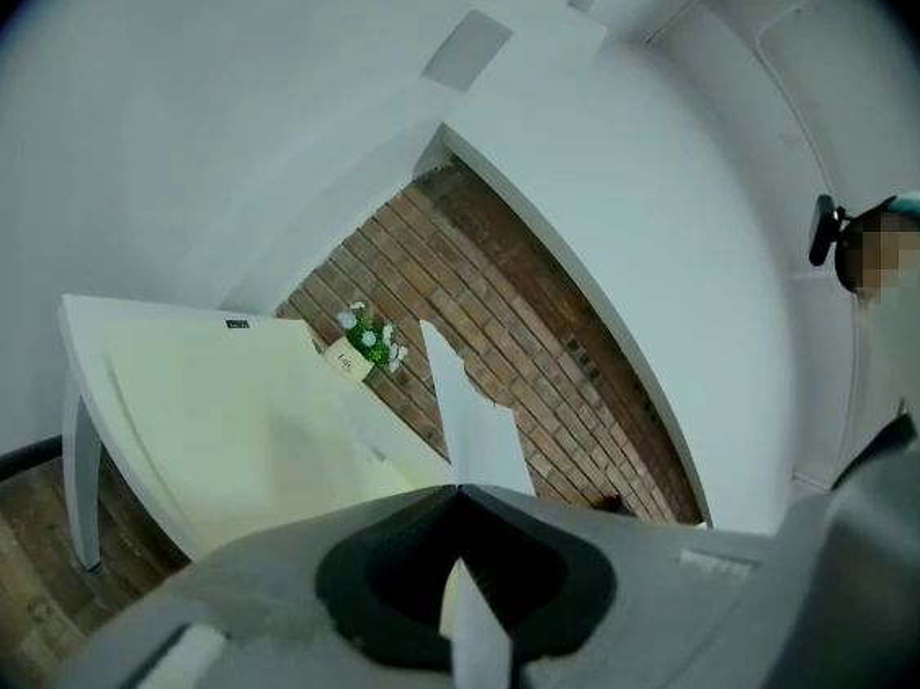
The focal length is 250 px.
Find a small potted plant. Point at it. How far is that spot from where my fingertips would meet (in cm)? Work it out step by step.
Where the fingertips would meet: at (467, 473), depth ≈ 11.0 cm
Small potted plant: at (366, 343), depth ≈ 56.1 cm
Ahead = object depth - fingertip depth = 56.1 - 11.0 = 45.1 cm
Right of the fingertips ≈ -20.5 cm
Down from the fingertips ≈ -9.4 cm
Total distance = sqrt(ahead^2 + right^2 + down^2) = sqrt(45.1^2 + (-20.5)^2 + (-9.4)^2) = 50.4 cm
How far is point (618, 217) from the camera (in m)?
0.558
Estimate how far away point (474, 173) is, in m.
0.674
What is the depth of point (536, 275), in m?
0.724
